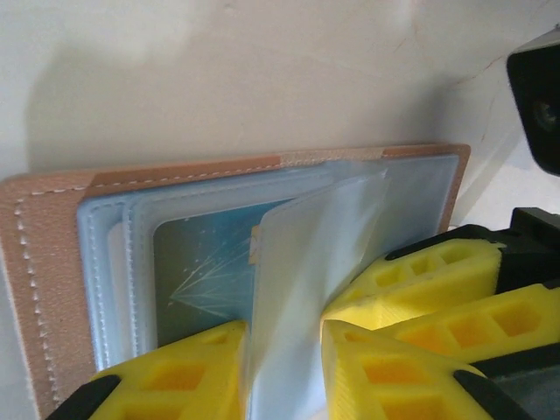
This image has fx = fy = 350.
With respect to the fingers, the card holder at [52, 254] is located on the left.
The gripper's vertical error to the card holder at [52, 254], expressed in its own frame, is 1.4 inches up.
